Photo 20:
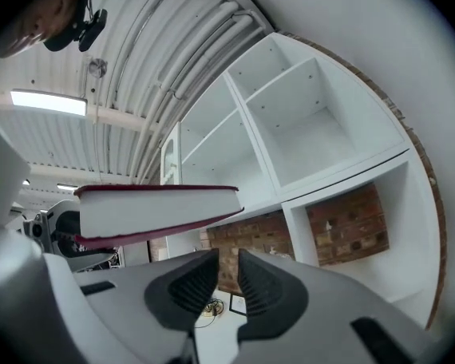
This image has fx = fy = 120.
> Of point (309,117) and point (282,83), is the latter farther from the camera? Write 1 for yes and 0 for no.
0
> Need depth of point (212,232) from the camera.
The camera is 82.7 cm from point (212,232).
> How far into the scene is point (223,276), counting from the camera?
Estimated at 70.0 cm.
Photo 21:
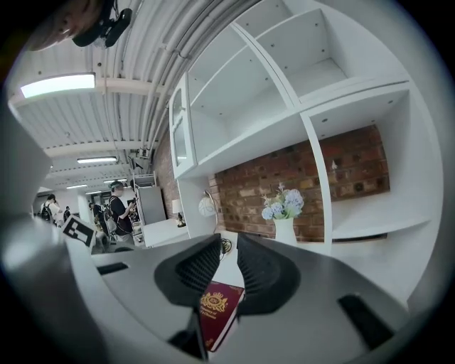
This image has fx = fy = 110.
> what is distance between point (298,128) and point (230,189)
Close to 59.6 cm.
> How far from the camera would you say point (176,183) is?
Depth: 169.0 cm.
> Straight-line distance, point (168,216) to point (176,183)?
Close to 128.8 cm.
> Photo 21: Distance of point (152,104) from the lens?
Roughly 120.8 cm from the viewpoint.
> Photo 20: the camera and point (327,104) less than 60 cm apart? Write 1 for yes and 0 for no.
1
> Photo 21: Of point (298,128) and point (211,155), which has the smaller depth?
Closer: point (298,128)
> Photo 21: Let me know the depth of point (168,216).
241.6 cm or so.
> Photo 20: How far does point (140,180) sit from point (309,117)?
It comes to 307.2 cm.
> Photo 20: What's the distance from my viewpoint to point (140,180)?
Roughly 243.1 cm.
